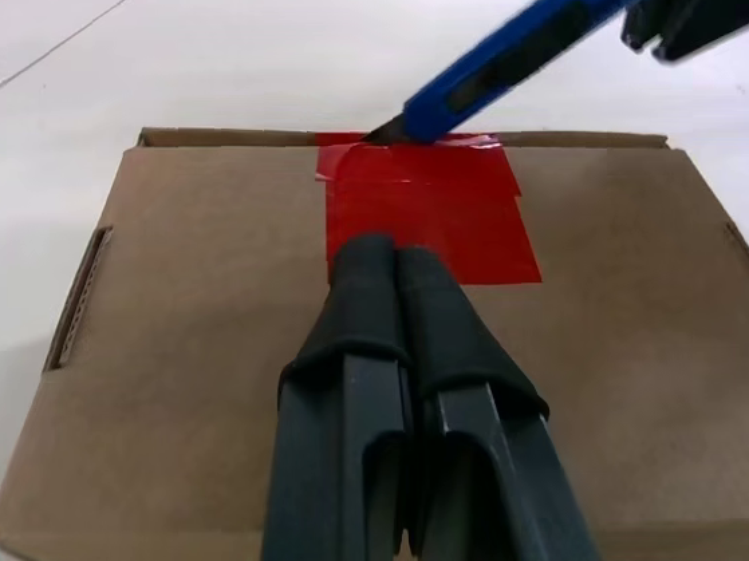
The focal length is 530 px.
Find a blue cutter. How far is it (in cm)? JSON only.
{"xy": [551, 32], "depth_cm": 13.2}
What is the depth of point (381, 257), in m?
0.097
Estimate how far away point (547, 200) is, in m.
0.131
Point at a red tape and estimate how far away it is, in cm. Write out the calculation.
Position in the image: (424, 206)
Edges: (325, 208), (518, 209)
Size in pixels = sqrt((518 - 325)^2 + (209 - 208)^2) = 193 px
Real size: about 4.7 cm
Depth = focal length * real size / size in pixels = 530 * 4.7 / 193 = 12.9 cm
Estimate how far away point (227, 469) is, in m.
0.084
